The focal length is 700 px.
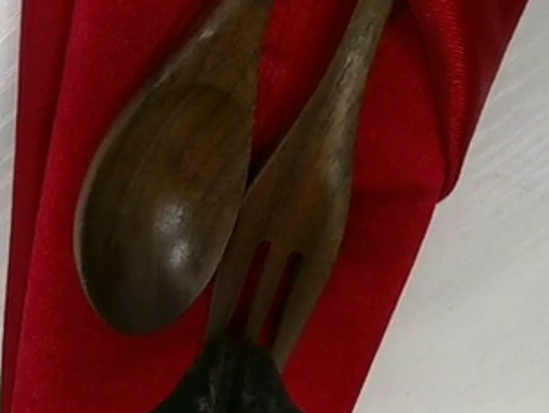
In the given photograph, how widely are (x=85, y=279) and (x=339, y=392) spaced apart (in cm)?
7.2

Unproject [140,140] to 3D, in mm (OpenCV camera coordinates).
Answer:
(-23, -11, 120)

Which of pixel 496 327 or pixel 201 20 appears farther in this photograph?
pixel 496 327

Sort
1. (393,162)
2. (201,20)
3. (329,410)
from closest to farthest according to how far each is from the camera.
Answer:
(201,20), (393,162), (329,410)

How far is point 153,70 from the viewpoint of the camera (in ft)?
0.409

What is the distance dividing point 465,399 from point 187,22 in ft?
0.429

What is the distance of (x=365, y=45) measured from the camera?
13.0 cm

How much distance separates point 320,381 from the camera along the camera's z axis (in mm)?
163

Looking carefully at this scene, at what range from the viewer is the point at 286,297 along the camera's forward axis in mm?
145

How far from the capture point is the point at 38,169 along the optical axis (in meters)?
0.133

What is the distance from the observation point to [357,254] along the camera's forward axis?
0.152 m

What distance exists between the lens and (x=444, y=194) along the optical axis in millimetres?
151

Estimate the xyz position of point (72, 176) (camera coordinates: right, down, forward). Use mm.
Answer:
(-38, -5, 131)

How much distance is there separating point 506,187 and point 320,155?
5.8 centimetres

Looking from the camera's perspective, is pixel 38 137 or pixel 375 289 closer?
pixel 38 137

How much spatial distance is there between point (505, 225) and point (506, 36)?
0.162ft

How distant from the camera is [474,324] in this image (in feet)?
0.602

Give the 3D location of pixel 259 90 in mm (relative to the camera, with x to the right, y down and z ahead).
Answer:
(-3, -21, 131)

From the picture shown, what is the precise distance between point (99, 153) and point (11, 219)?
0.100ft

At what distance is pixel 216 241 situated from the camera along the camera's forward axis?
127 millimetres

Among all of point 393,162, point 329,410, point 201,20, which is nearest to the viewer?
point 201,20

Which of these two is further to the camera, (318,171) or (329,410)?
(329,410)

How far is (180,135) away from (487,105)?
0.239 feet
